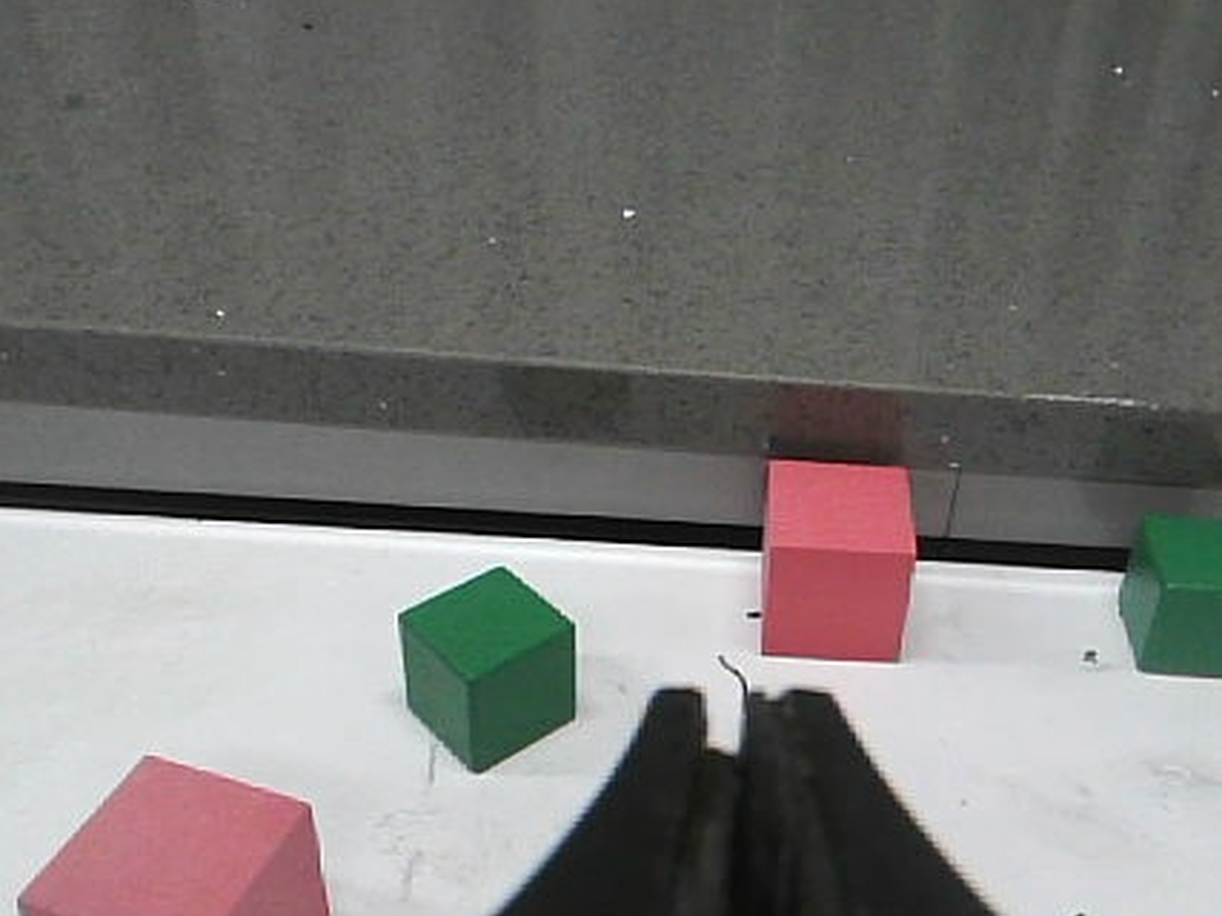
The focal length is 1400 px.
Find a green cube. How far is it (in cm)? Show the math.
Position in the image: (485, 648)
Edge pixels: (412, 706), (573, 625)
Size in pixels = √((573 − 412)² + (706 − 625)²) = 180 px
Actual size ≈ 7.1 cm
Distance from the camera = focal length × actual size ÷ size in pixels = 1400 × 7.1 ÷ 180 = 55.2 cm
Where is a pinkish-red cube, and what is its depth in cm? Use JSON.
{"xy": [178, 908], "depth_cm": 40.3}
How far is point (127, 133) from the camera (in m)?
0.752
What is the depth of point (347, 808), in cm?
51.1
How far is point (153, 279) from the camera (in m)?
0.626
